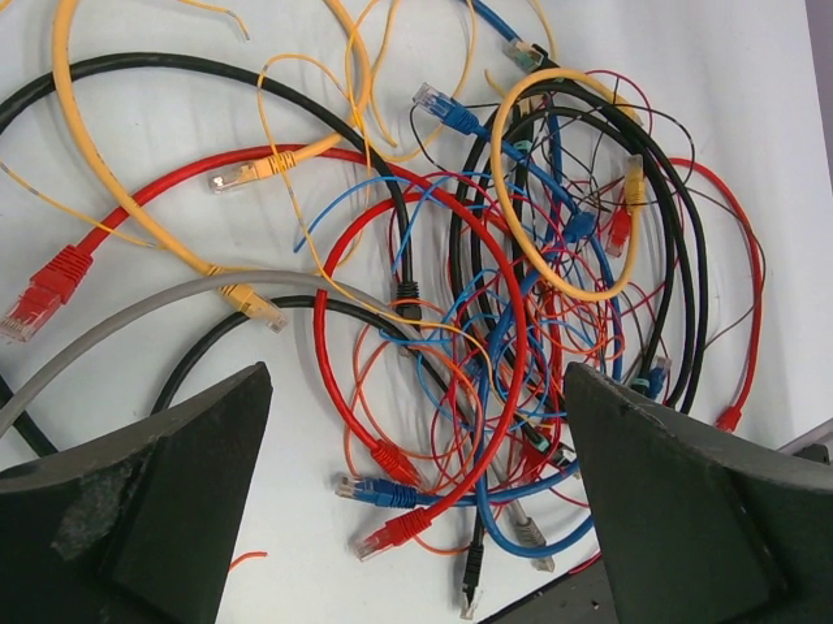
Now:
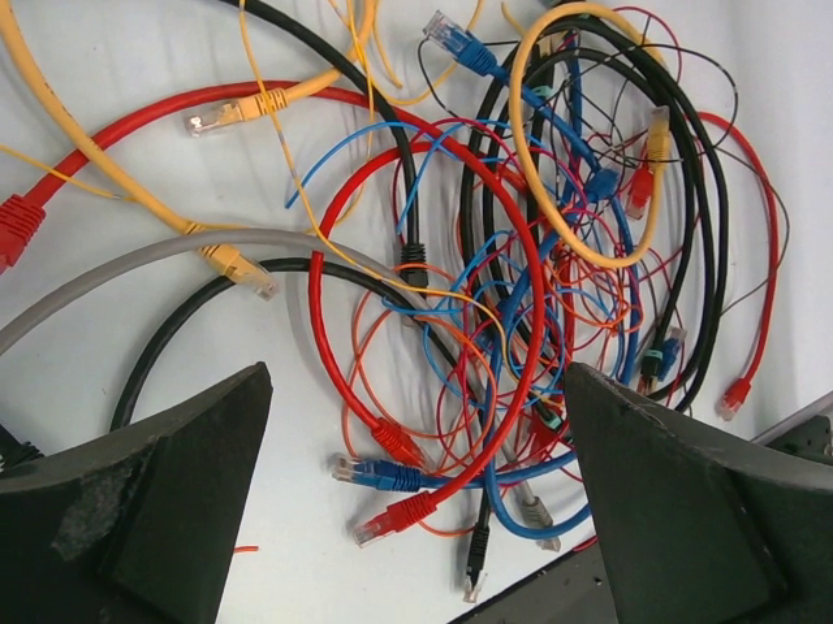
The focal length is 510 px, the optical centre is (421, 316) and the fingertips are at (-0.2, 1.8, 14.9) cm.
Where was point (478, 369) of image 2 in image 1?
[469, 395]
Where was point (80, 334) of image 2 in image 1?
[117, 363]
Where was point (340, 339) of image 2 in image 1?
[342, 368]
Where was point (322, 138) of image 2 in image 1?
[326, 192]
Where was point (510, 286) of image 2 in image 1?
[497, 318]
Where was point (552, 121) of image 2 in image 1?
[533, 171]
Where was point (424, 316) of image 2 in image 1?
[417, 345]
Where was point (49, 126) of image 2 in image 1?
[98, 188]
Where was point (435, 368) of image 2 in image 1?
[429, 394]
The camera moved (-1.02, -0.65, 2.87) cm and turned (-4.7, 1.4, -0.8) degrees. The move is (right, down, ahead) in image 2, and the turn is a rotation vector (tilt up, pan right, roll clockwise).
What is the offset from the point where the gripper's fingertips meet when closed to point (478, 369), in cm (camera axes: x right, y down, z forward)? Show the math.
In image 1: (469, 395)
Lens distortion: small
Corrected for the turn = (469, 395) rotated by (4.7, -1.4, 0.8) degrees = (455, 353)
Shift in x = 455 - 478 = -23 px
Pixels from centre = 455 - 421 = 34 px
Depth = (focal length * move right - pixels from centre * move ahead) / shift = (510 * (-1.02) - 34 * 2.87) / (-23) = (-520.2 - 97.58) / (-23) = -617.78 / (-23) = 26.9 cm
Right of the camera = (x - centre x) * depth / focal length = (478 - 421) * 26.9 / 510 = 3.0 cm
Down from the camera = (y - centre y) * depth / focal length = (369 - 316) * 26.9 / 510 = 2.8 cm
From the fingertips = (right, down, depth) - fingertips = (3.0, 2.8, 26.9) - (-0.2, 1.8, 14.9) = (3.2, 1.0, 12.0) cm
Between the fingers? no
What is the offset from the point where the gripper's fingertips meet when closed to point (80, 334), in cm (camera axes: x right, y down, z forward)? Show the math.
In image 1: (117, 363)
Lens distortion: small
Corrected for the turn = (117, 363) rotated by (4.7, -1.4, 0.8) degrees = (101, 317)
Shift in x = 101 - 80 = 21 px
Pixels from centre = 101 - 421 = -320 px
Depth = (focal length * move right - pixels from centre * move ahead) / shift = (510 * (-1.02) - (-320) * 2.87) / 21 = (-520.2 - (-918.4)) / 21 = 398.2 / 21 = 19.0 cm
Right of the camera ~ -12.9 cm
Down from the camera ~ 0.7 cm
From the fingertips = (right, down, depth) - fingertips = (-12.9, 0.7, 19.0) - (-0.2, 1.8, 14.9) = (-12.7, -1.1, 4.1) cm
Between the fingers? no
